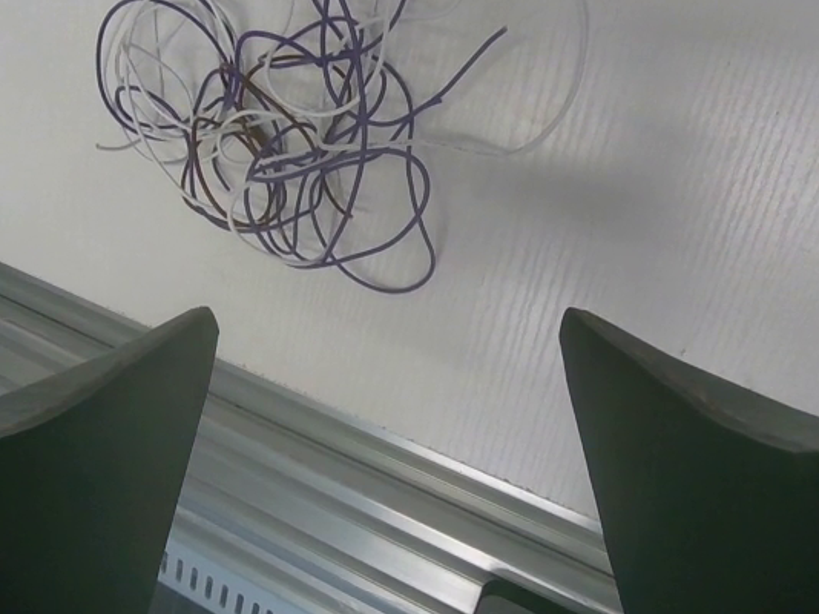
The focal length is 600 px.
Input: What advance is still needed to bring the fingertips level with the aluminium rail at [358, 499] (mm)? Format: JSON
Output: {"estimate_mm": 18}
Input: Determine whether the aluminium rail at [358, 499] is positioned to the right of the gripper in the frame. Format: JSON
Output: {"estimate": false}
